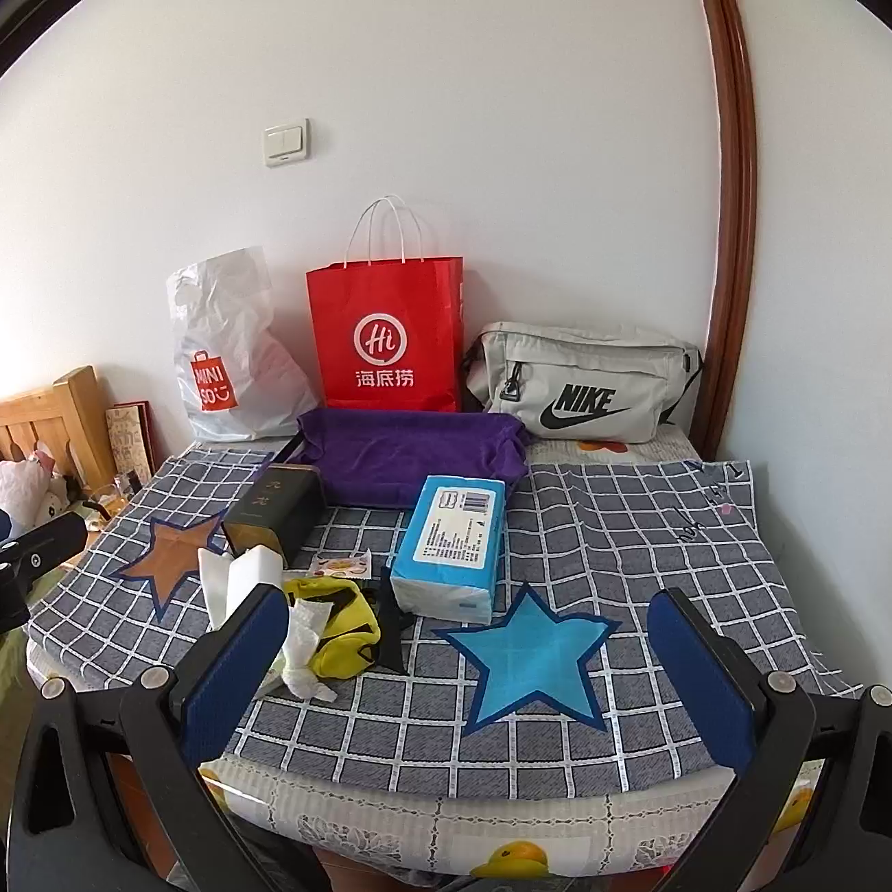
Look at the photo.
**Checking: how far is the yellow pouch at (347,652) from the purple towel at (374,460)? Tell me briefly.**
roughly 0.339 metres

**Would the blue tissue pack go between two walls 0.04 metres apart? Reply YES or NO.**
NO

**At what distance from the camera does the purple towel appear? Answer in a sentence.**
The camera is 0.608 metres from the purple towel.

